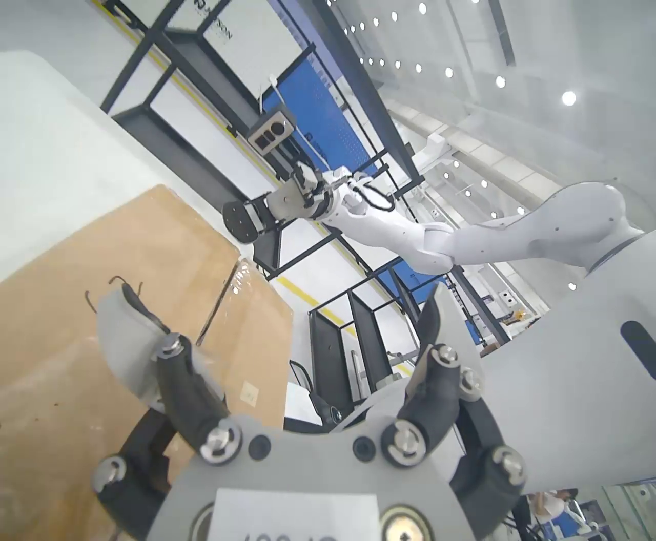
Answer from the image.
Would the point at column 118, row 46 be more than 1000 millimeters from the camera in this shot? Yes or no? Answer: Yes
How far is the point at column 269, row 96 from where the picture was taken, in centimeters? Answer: I'd say 236 centimeters.
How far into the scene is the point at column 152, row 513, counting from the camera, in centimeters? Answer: I'd estimate 6 centimeters.
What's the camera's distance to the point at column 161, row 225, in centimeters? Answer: Roughly 24 centimeters.
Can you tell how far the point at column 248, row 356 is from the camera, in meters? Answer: I'd estimate 0.25 meters.
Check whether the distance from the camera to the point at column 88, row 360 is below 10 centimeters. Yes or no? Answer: No
